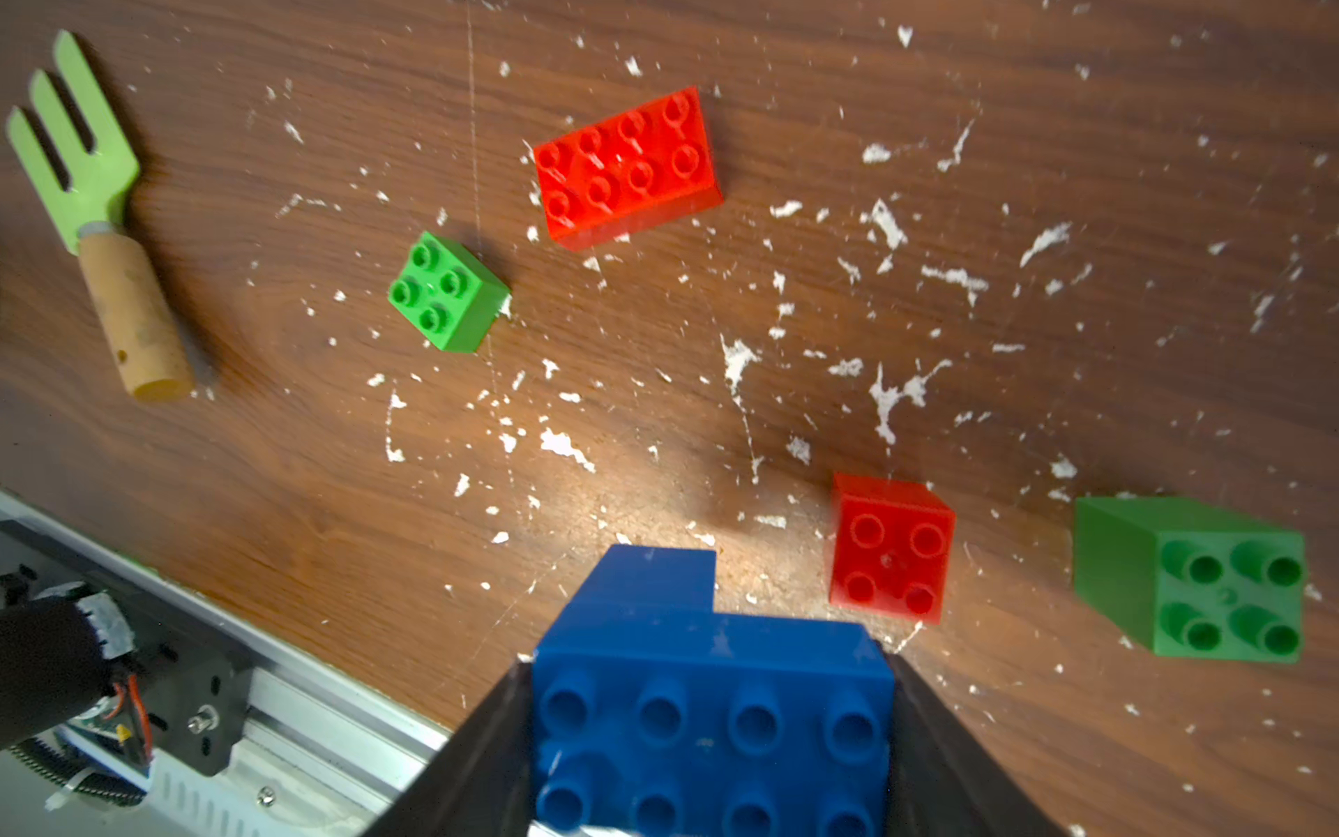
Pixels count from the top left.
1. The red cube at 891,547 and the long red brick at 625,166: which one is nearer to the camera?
Out of the red cube at 891,547 and the long red brick at 625,166, closest to the camera is the red cube.
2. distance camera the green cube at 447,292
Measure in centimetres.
The green cube at 447,292 sits 18.2 centimetres from the camera.
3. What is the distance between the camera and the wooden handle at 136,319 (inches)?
The z-distance from the camera to the wooden handle at 136,319 is 8.7 inches.
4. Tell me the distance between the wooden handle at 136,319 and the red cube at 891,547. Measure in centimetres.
The real-world distance between the wooden handle at 136,319 and the red cube at 891,547 is approximately 33.9 centimetres.
